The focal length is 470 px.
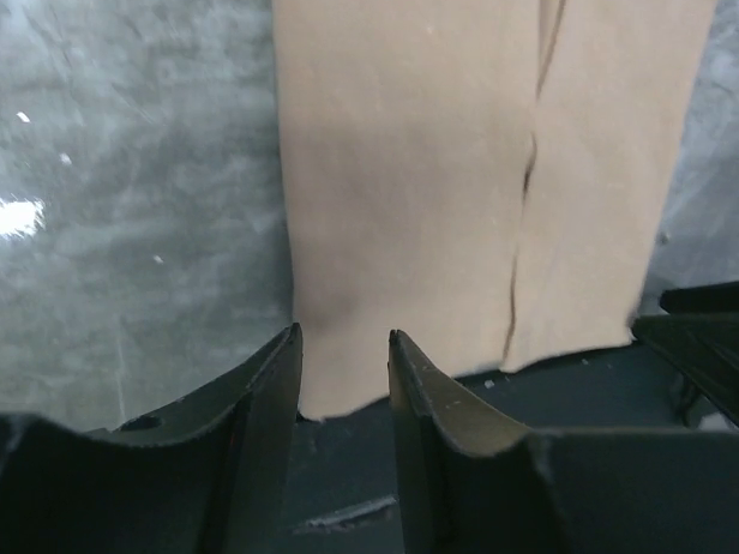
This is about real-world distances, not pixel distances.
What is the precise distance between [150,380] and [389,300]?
0.359ft

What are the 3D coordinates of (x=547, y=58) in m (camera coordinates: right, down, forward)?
(0.082, -0.100, 0.216)

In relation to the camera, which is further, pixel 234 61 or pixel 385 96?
pixel 385 96

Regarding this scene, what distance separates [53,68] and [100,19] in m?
0.021

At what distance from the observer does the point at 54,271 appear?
0.160 meters

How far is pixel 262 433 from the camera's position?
3.74 inches

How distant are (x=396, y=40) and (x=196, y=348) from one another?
0.147 m

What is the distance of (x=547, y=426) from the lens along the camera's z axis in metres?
0.313

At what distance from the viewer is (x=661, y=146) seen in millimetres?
269

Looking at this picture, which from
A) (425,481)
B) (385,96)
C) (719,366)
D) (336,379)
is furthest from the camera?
(719,366)

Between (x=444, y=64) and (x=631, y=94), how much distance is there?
0.118 meters

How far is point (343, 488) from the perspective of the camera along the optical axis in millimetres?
250

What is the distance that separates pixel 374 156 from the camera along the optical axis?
196 millimetres

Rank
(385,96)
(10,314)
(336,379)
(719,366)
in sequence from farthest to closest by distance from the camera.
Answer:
(719,366) > (336,379) > (385,96) > (10,314)

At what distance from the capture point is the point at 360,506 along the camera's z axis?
25.9 centimetres

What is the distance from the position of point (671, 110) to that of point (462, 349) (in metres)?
0.178

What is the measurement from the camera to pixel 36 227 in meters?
0.153

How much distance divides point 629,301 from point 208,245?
0.260 meters

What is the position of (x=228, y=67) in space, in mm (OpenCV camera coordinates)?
(-49, -73, 162)

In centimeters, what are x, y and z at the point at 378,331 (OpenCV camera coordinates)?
(0.4, 2.7, 22.9)

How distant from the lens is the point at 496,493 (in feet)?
0.140

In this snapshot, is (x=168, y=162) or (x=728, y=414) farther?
(x=728, y=414)

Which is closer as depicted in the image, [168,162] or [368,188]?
[168,162]
